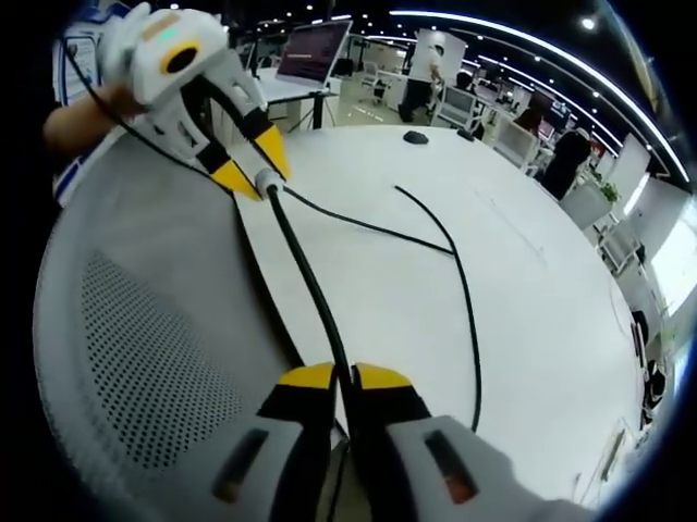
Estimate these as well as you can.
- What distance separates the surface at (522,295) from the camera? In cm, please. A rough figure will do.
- about 34 centimetres
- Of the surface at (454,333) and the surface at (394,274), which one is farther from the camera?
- the surface at (394,274)
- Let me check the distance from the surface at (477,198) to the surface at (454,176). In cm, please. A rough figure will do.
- about 10 centimetres
